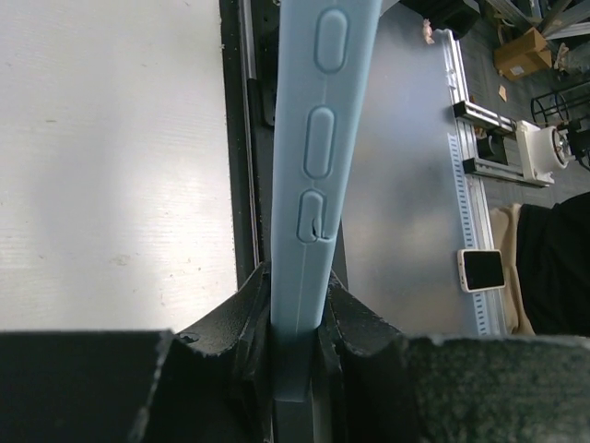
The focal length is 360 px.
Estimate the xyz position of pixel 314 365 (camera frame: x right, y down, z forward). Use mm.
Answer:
(5, 40, 102)

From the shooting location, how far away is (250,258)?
1.319 feet

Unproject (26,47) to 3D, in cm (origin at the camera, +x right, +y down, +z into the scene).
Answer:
(-22.8, -15.0, 30.2)

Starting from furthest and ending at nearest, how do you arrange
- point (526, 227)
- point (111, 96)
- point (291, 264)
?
point (526, 227)
point (111, 96)
point (291, 264)

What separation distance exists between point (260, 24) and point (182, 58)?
12.9 centimetres

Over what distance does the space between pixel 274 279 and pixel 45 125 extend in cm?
31.3

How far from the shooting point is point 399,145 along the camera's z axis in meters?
0.614

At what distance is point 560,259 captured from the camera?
0.800 m

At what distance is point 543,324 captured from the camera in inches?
31.98

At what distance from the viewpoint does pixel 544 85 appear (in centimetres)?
357.5

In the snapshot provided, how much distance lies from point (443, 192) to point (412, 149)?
0.361 feet

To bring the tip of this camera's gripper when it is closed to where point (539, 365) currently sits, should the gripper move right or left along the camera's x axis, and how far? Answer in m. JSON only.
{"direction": "right", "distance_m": 0.022}

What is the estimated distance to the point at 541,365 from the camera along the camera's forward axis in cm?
3.2

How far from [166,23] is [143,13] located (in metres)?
0.024

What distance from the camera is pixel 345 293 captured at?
104mm

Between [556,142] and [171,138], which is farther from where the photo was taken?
[556,142]

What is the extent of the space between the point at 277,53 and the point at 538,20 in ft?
11.742

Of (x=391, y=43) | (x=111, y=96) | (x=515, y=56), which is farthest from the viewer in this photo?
(x=515, y=56)

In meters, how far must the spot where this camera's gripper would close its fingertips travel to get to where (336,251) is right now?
0.338

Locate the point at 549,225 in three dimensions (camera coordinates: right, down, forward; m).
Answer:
(0.607, 0.002, 0.852)

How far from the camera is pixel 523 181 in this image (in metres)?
0.865

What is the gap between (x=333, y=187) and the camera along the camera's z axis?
0.069m

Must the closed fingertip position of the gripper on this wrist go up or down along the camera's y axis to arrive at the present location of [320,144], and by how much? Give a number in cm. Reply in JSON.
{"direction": "up", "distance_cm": 3.2}

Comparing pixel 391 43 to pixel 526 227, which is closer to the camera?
pixel 391 43

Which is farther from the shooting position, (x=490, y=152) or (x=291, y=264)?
(x=490, y=152)

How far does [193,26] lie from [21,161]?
0.236 meters

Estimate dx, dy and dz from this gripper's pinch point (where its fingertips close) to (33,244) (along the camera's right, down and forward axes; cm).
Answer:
(-20.7, -0.3, 13.2)
